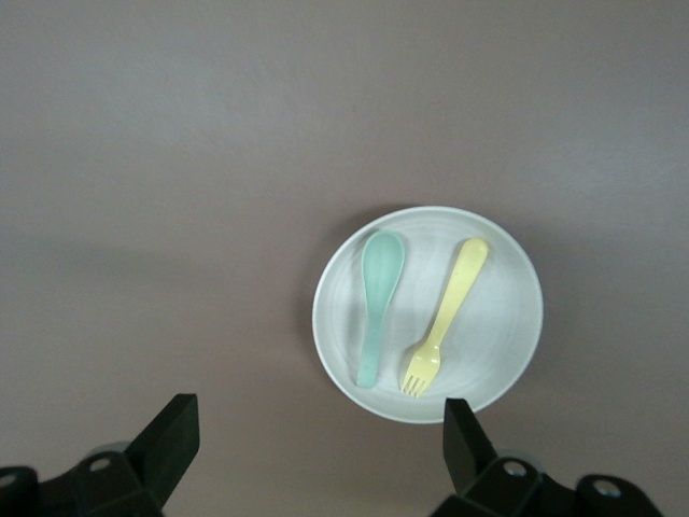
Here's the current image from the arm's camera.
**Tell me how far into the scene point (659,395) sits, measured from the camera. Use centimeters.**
about 40.3 cm

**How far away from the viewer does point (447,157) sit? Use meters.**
about 0.355 m

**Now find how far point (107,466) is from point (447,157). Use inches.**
about 12.7 in

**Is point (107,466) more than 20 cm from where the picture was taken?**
no

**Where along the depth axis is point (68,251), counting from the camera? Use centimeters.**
about 36.8 cm

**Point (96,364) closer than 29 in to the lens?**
yes

